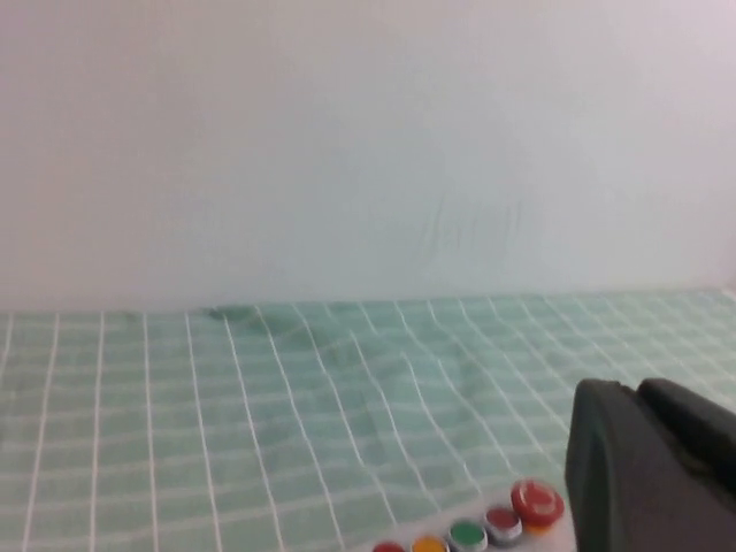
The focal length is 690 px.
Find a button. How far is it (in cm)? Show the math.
Pixel: (537, 503)
Edge pixels: (516, 483), (554, 521)
Span in the image = sqrt((554 - 516)^2 + (521 - 483)^2) = 54 px
Real span: about 3.8 cm
Distance = focal length * real span / span in the image = 690 * 3.8 / 54 = 48.6 cm
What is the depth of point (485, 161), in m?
0.889
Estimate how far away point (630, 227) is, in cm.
102.8
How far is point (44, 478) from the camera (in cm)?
60.2
